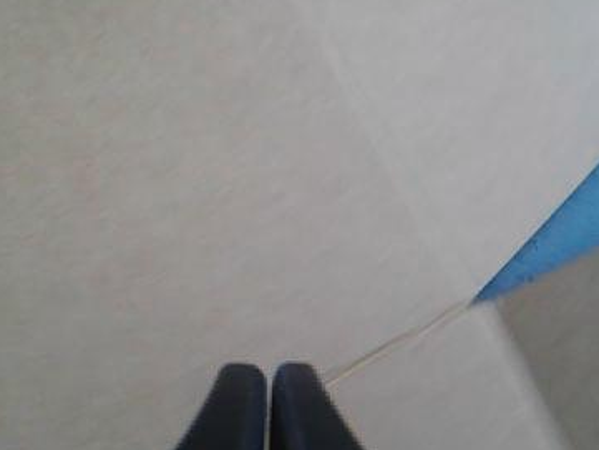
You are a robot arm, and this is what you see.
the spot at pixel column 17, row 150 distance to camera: 27 cm
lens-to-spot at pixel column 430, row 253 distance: 26 cm
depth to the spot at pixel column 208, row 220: 26 cm
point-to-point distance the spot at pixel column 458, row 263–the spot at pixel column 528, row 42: 8 cm
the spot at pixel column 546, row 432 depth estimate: 25 cm
